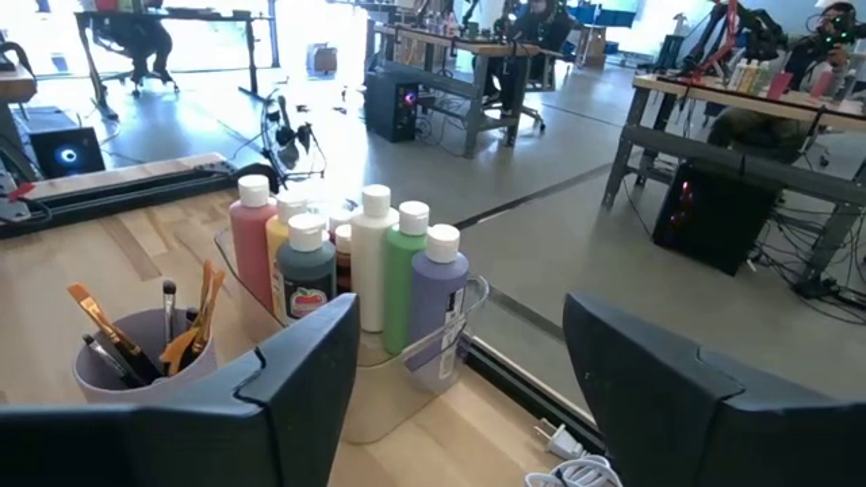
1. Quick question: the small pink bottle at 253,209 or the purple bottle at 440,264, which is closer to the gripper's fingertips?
the purple bottle
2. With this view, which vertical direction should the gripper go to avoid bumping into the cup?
up
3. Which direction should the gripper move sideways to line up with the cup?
left
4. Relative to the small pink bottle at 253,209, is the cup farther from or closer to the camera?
closer
